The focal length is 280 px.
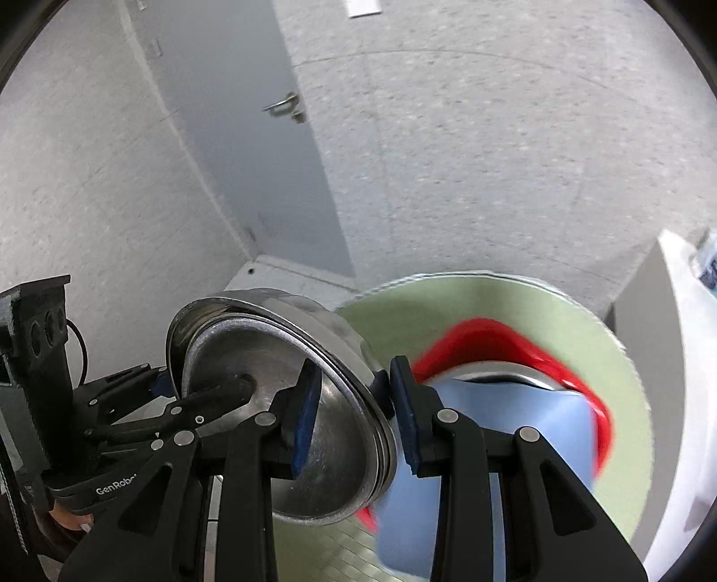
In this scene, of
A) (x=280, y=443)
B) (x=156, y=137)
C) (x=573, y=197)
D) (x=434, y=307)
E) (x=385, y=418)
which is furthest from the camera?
(x=156, y=137)

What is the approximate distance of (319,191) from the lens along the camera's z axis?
1.10m

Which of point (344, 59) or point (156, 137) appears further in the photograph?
point (156, 137)

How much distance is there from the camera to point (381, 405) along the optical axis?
0.11m

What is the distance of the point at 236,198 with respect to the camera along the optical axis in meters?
1.42

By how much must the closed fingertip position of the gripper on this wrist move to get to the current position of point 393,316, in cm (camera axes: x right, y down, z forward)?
(4.6, -1.0, 25.1)

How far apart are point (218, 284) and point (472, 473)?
190.4cm

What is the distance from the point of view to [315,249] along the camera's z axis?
4.883ft

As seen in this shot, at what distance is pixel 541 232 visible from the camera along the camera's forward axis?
683 millimetres

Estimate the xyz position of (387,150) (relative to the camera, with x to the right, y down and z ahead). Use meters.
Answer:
(0.082, -0.427, 0.732)

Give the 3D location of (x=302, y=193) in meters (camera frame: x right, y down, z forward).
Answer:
(-0.250, -0.459, 1.162)

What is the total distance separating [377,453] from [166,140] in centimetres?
164.3

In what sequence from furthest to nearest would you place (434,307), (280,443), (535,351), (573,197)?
(573,197)
(434,307)
(535,351)
(280,443)

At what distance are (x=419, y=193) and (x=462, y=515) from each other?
0.86 meters

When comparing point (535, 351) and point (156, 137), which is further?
point (156, 137)

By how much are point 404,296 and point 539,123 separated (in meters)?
0.55

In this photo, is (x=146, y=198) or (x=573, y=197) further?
(x=146, y=198)

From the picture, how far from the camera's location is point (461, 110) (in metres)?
0.53

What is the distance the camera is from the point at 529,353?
0.741ft

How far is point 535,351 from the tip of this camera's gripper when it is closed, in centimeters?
19.3

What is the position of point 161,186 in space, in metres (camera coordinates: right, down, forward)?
(-1.051, -0.586, 1.120)

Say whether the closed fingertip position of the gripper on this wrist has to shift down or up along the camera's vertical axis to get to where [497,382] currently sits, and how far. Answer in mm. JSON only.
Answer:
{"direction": "down", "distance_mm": 40}

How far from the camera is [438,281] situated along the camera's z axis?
1.261 ft

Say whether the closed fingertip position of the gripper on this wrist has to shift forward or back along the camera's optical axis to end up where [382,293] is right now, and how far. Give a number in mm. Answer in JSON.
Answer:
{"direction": "forward", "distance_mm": 262}

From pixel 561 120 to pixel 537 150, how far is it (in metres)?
0.11

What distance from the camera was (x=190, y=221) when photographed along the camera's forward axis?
1358 mm

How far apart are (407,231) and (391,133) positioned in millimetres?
371
